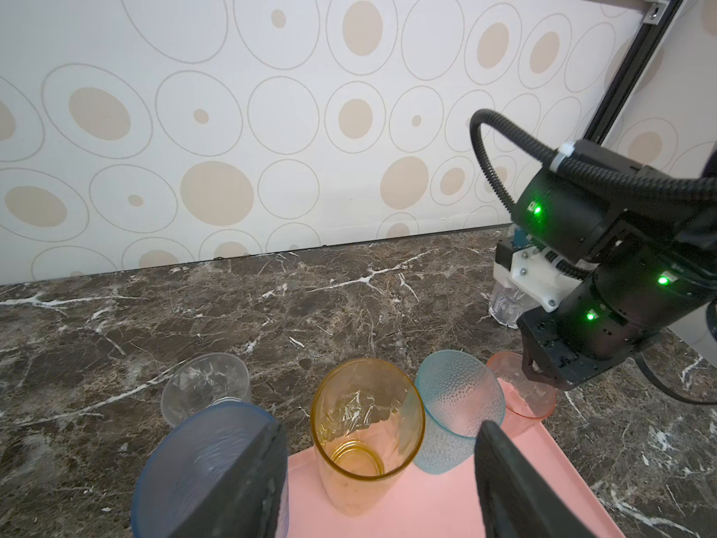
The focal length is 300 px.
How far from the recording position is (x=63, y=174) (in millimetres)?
432

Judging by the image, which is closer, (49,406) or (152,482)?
(152,482)

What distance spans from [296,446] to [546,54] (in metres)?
0.694

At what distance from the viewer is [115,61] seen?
14.88 inches

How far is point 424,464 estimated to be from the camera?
0.301m

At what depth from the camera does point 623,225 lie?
0.181m

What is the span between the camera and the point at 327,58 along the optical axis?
432 millimetres

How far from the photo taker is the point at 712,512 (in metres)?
0.303

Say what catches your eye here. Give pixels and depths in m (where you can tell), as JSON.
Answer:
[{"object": "grey-blue tumbler", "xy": [204, 465], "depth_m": 0.210}, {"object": "amber glass", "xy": [361, 461]}, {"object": "small clear tumbler", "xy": [206, 384]}]

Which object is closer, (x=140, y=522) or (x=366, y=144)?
(x=140, y=522)

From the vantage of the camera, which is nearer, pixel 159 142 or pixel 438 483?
pixel 438 483

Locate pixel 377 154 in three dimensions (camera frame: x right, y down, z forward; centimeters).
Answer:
(3.7, -19.3, 54.3)

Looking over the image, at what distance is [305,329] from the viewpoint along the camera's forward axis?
445 mm

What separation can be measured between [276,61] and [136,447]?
459 millimetres

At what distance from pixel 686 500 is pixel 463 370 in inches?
12.02

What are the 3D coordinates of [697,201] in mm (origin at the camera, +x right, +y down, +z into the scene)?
(174, -32, 142)

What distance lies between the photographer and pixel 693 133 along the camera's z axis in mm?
492

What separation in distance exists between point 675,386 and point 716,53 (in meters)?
0.513
